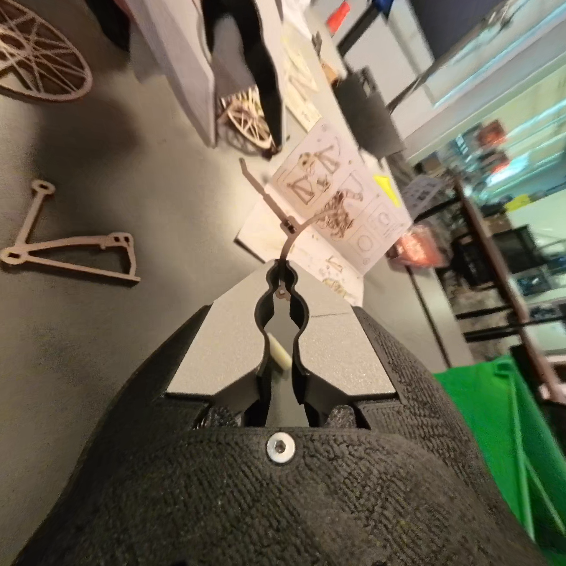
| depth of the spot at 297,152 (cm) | 24 |
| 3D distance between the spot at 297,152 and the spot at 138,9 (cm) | 16 |
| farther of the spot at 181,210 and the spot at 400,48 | spot at 400,48 |
